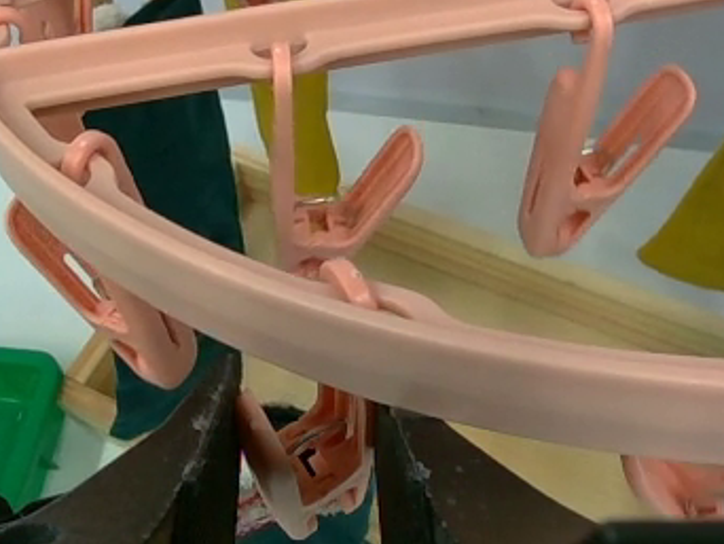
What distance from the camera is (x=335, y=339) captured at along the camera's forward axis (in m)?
0.112

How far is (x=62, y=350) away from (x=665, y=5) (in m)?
0.535

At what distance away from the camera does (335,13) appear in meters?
0.160

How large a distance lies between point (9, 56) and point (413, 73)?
585 mm

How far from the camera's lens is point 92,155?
5.40 inches

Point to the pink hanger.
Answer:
(532, 354)

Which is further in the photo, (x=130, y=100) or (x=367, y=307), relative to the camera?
(x=130, y=100)

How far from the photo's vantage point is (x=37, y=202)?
0.433 ft

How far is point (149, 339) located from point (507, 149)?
1.911 feet

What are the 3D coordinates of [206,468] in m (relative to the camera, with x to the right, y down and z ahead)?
(-0.018, 0.023, 0.094)

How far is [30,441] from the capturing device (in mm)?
507

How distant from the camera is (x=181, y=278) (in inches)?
4.63

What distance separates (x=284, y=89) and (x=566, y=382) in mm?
82

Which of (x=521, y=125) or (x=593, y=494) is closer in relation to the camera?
(x=593, y=494)

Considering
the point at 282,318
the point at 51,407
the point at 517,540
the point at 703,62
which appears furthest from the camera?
the point at 703,62

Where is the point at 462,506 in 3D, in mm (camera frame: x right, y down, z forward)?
(10, 23, 83)

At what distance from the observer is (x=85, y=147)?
0.448 ft

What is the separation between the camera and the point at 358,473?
0.475ft
